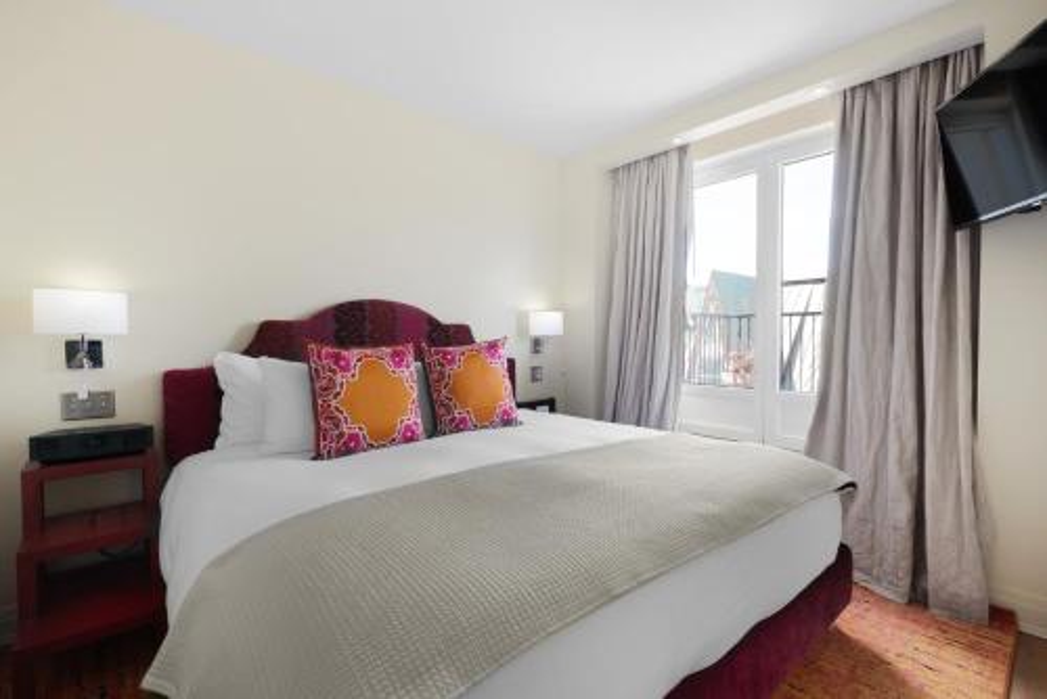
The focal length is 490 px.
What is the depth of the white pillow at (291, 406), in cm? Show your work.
Edges: (286, 360), (290, 453)
True size ≈ 37.5 cm
Size in pixels = √((290 - 286)² + (453 - 360)²) = 93 px
Distance from the camera = focal length · true size / size in pixels = 490 · 37.5 / 93 = 197.6 cm
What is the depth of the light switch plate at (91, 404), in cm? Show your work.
Edges: (60, 407), (116, 404)
True size ≈ 22.8 cm
Size in pixels = √((116 - 60)² + (407 - 404)²) = 56 px
Distance from the camera = focal length · true size / size in pixels = 490 · 22.8 / 56 = 199.5 cm
